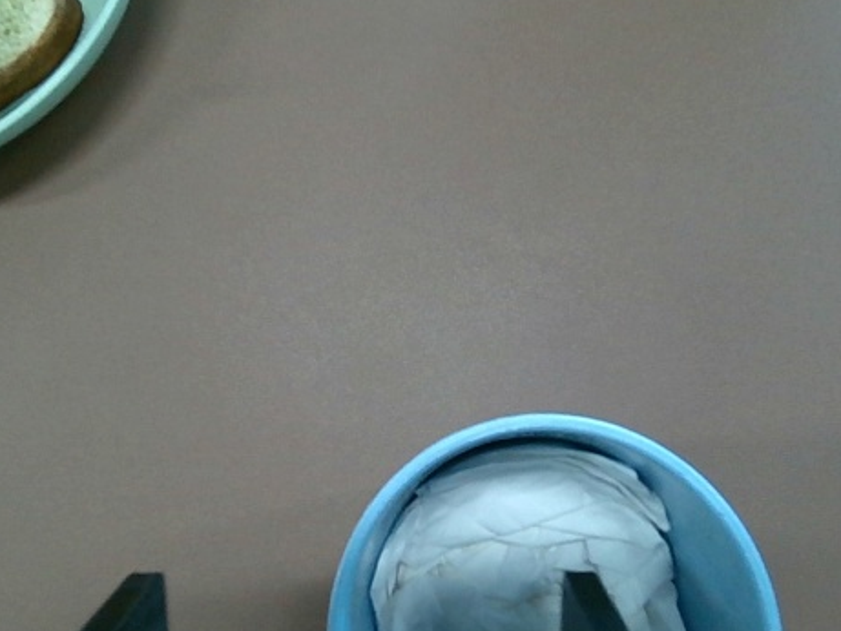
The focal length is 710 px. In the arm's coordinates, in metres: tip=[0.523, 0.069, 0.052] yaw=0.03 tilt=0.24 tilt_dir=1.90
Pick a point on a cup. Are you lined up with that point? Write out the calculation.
Cup: pixel (728, 608)
Where the gripper would land: (365, 589)
Offset right in the image ≈ 0.086 m
Offset up in the image ≈ -0.007 m
Image right, in the arm's axes = (cos(yaw), sin(yaw)) = (cos(0.03), sin(0.03)) = (1.000, 0.030)
Image up, in the arm's axes = (-sin(yaw), cos(yaw)) = (-0.030, 1.000)
Move = offset right × image right + offset up × image up = 0.086 × (1.000, 0.030) + (-0.007) × (-0.030, 1.000) = (0.086, -0.004) m
New position = tip + move = (0.523, 0.069) + (0.086, -0.004) = (0.609, 0.065) m
Length of the move = √(0.086² + (-0.004)²) = 0.086 m
Lined up (within 0.02 m)? 0.086 ≥ 0.02, so no
